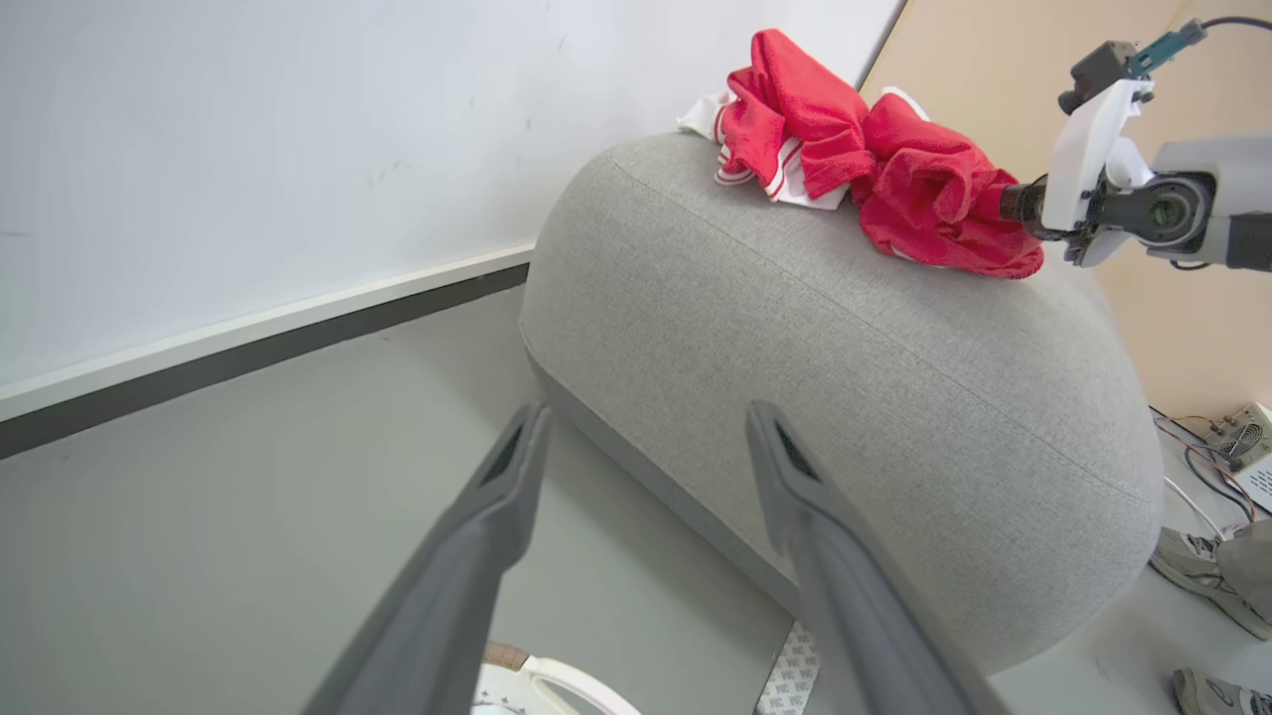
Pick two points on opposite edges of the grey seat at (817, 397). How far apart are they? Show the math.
Actual span: about 53.4 cm
Endpoints: (524, 297), (1161, 515)
Span in pixels = sqrt((1161 - 524)^2 + (515 - 297)^2) = 673 px
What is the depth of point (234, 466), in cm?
45.2
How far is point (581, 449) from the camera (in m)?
0.60
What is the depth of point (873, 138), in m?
0.38
